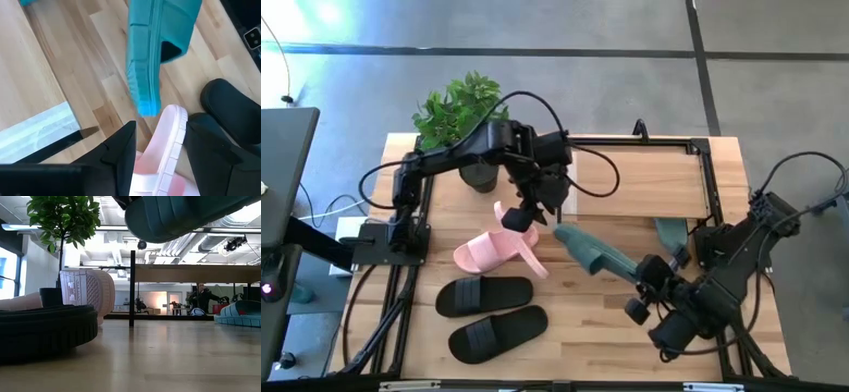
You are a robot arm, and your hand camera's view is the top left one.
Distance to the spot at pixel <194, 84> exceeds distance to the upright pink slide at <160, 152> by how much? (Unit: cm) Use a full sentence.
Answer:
The distance from the camera to the spot at pixel <194, 84> minus the distance to the upright pink slide at <160, 152> comes out to 11.2 centimetres.
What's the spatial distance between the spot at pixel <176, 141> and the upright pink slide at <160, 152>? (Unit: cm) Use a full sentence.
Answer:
The upright pink slide at <160, 152> lies at a distance from the spot at pixel <176, 141> of about 3.3 centimetres.
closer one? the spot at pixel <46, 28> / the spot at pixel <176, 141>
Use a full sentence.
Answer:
In the depth comparison of the spot at pixel <46, 28> and the spot at pixel <176, 141>, the closer one is the spot at pixel <176, 141>.
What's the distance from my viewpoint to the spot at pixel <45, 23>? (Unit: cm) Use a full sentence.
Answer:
The distance between the camera and the spot at pixel <45, 23> comes out to 39.8 centimetres.
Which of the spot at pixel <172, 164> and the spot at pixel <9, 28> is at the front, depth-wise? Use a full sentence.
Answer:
Comparing the spot at pixel <172, 164> with the spot at pixel <9, 28>, the nearer to the camera is the spot at pixel <172, 164>.
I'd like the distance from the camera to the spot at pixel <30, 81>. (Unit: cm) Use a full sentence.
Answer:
The spot at pixel <30, 81> has a depth from the camera of 37.7 centimetres.
